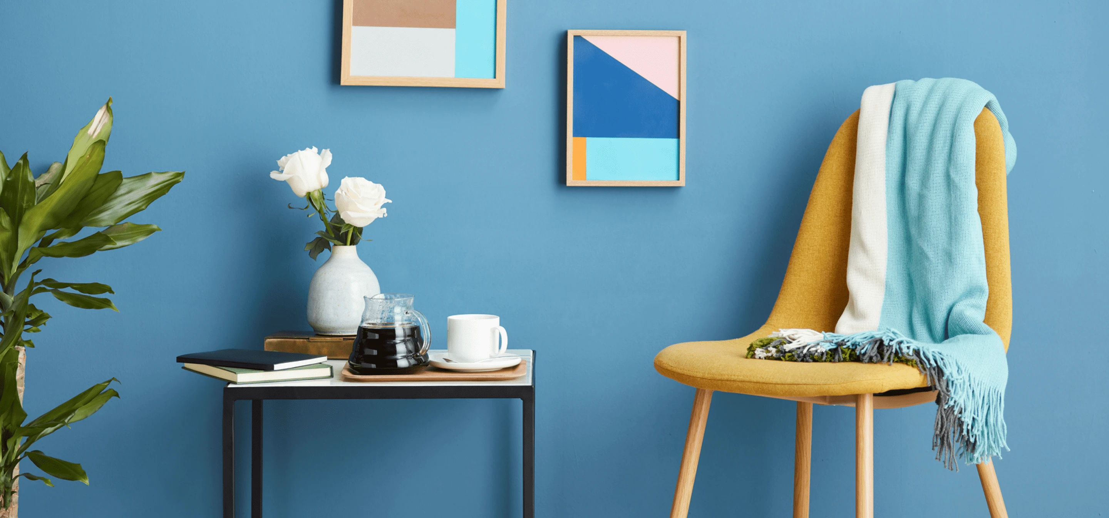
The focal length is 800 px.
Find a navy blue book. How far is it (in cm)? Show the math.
Position in the image: (252, 359)
Edges: (178, 357), (326, 360)
Size in pixels = sqrt((326 - 178)^2 + (360 - 357)^2) = 148 px
True size: about 23.1 cm
Distance = focal length * true size / size in pixels = 800 * 23.1 / 148 = 124.9 cm
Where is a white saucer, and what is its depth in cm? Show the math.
Position in the image: (473, 365)
Edges: (431, 363), (518, 364)
Size in pixels = sqrt((518 - 431)^2 + (364 - 363)^2) = 87 px
True size: about 13.8 cm
Distance = focal length * true size / size in pixels = 800 * 13.8 / 87 = 126.9 cm
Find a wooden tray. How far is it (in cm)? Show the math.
Position in the image: (439, 375)
Edges: (342, 377), (526, 373)
Size in pixels = sqrt((526 - 342)^2 + (377 - 373)^2) = 184 px
True size: about 28.4 cm
Distance = focal length * true size / size in pixels = 800 * 28.4 / 184 = 123.5 cm
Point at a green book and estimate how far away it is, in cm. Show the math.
Position in the image: (261, 374)
Edges: (181, 367), (330, 374)
Size in pixels = sqrt((330 - 181)^2 + (374 - 367)^2) = 149 px
True size: about 22.9 cm
Distance = focal length * true size / size in pixels = 800 * 22.9 / 149 = 123.0 cm
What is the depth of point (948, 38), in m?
1.64
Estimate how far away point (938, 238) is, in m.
1.35
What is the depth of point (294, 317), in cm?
160.6
